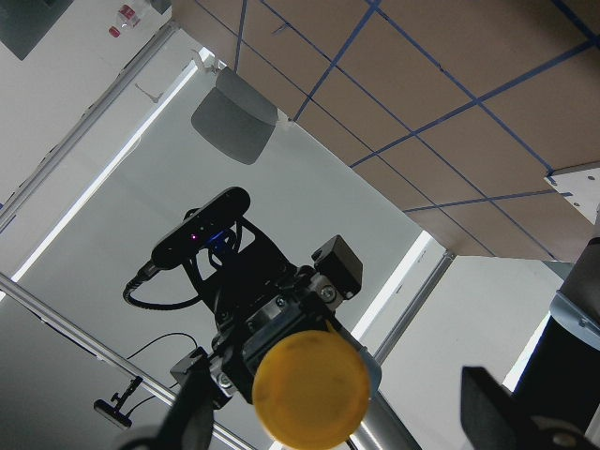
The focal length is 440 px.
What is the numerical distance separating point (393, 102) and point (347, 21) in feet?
0.675

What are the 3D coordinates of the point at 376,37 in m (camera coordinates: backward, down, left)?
(-0.779, -0.336, -0.133)

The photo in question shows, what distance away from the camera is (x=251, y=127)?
2.261 m

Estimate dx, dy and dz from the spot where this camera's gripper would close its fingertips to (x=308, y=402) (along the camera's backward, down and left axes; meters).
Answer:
(-0.014, 0.013, 0.009)

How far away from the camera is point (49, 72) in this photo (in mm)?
2430

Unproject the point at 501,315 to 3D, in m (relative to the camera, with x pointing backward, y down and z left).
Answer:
(-2.942, 0.610, -1.344)

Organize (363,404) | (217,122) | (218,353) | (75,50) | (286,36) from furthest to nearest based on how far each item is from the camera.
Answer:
1. (75,50)
2. (217,122)
3. (286,36)
4. (218,353)
5. (363,404)

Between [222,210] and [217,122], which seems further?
[217,122]

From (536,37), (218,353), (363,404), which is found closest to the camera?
(363,404)

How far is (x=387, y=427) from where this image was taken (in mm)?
539

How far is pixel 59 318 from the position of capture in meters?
1.273

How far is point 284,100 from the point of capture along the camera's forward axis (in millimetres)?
1314

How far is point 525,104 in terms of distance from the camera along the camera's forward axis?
68.3 cm

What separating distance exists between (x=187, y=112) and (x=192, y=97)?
3.47 inches

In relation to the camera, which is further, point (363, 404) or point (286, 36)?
point (286, 36)

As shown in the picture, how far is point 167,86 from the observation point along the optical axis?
93.49 inches

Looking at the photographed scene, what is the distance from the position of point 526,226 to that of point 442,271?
590 millimetres

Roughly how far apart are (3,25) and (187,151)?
1352 millimetres

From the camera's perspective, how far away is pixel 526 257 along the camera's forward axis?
1152mm

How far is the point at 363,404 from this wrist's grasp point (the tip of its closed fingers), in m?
0.024

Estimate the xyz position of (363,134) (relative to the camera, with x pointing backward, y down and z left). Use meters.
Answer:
(-1.159, -0.241, -0.163)

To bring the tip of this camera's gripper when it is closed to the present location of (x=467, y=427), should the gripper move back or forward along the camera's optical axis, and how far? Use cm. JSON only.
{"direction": "back", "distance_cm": 1.8}

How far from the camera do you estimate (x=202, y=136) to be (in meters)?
2.438

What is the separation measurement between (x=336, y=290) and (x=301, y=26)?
79.4 centimetres

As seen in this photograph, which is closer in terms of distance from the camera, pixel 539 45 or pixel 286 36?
pixel 539 45

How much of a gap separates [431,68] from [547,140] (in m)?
0.226

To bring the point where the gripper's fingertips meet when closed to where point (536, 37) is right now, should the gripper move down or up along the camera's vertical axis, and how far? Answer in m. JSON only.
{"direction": "up", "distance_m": 0.302}
